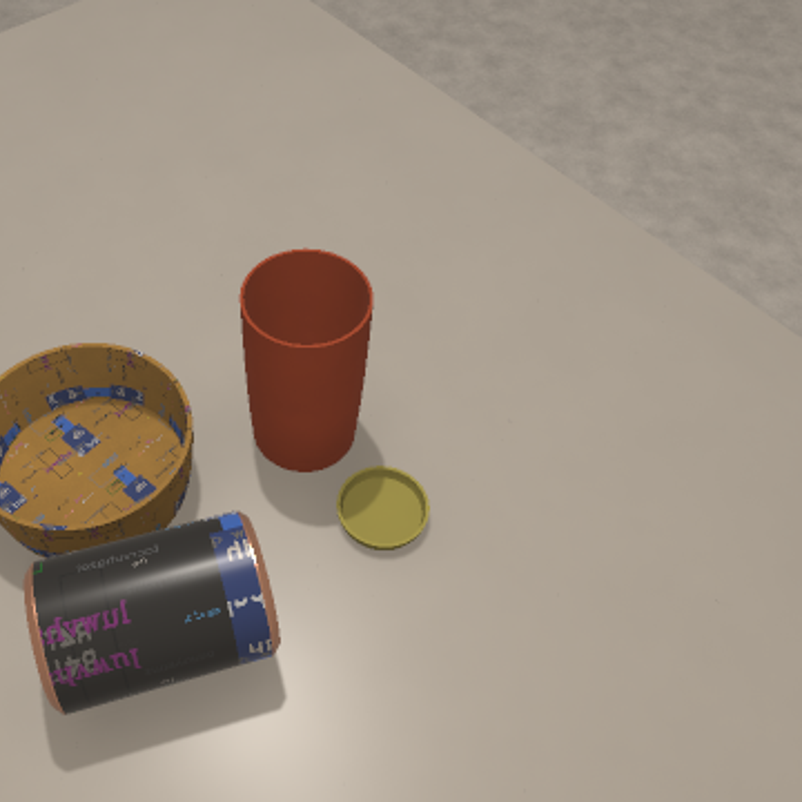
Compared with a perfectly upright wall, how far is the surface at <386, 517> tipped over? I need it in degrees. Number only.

90

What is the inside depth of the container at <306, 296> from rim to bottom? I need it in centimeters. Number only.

11.2

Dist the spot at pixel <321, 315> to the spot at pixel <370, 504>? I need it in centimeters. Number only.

11.2

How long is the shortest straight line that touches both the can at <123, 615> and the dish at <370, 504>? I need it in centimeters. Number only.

5.5

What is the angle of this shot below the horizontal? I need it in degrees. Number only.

53

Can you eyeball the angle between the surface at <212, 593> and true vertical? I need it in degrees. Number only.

65

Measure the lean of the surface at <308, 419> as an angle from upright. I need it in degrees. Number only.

2

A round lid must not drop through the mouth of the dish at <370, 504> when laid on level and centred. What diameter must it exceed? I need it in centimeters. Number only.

4.9

